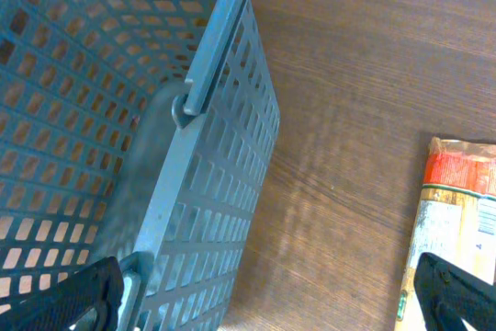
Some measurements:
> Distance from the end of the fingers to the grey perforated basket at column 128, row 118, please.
0.442 m.
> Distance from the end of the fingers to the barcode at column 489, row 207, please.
0.339 m.
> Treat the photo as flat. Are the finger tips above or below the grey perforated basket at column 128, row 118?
Below.
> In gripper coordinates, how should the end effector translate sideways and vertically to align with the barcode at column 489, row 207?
Right: 0.244 m, down: 0.114 m.
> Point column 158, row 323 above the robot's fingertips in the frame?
No.
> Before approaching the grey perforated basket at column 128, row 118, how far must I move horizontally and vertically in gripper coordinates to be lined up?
Left: 0.223 m, down: 0.064 m.
